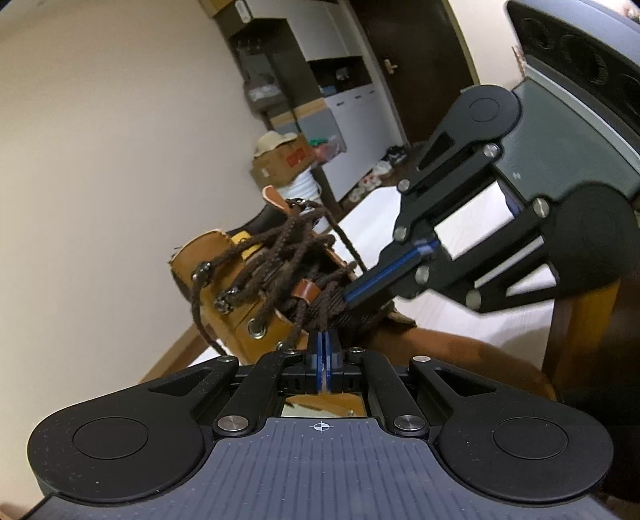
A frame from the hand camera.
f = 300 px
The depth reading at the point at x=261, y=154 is 6.5 feet.
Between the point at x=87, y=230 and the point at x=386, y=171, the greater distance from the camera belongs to the point at x=386, y=171.
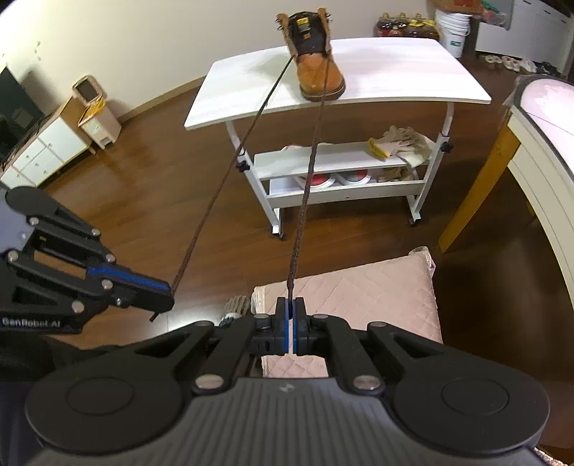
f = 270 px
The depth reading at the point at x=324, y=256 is 3.5 feet.
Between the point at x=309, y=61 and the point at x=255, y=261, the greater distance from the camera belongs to the point at x=255, y=261.
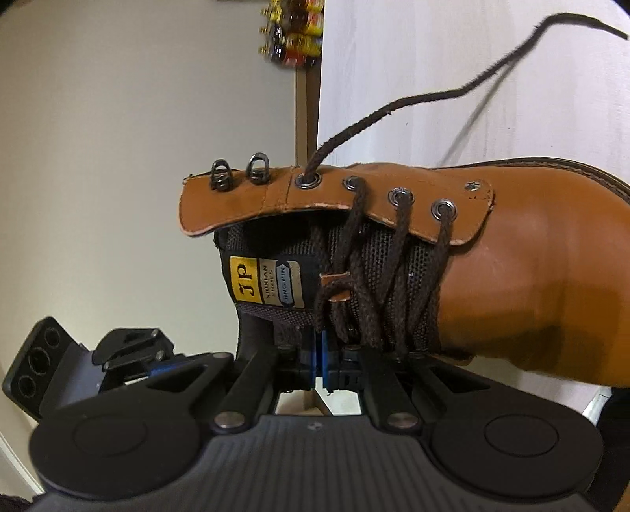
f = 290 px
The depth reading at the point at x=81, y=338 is 4.3 feet.
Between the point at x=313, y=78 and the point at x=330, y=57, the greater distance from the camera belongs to the point at x=313, y=78.
